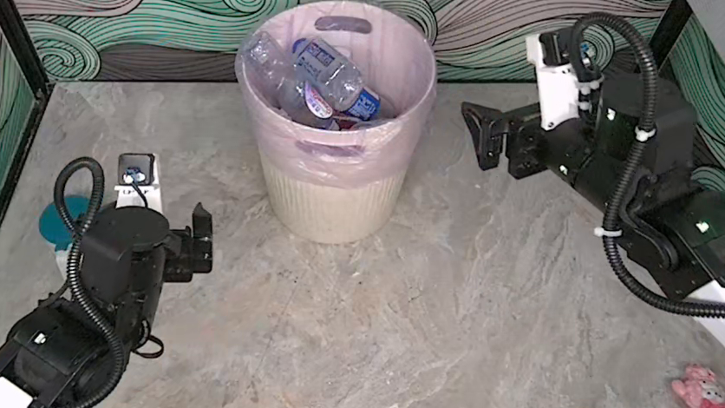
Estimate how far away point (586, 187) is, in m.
0.55
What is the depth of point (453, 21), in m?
1.18
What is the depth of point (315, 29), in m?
0.96
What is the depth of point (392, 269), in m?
0.98
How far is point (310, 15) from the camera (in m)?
0.93
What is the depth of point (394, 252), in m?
1.00
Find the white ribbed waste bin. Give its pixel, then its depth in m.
(310, 207), 0.926 m
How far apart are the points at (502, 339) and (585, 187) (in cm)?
43.2
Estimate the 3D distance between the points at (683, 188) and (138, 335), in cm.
47.9
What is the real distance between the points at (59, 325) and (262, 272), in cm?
48.5
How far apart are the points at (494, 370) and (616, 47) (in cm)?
68.5
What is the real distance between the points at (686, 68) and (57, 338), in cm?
111.1
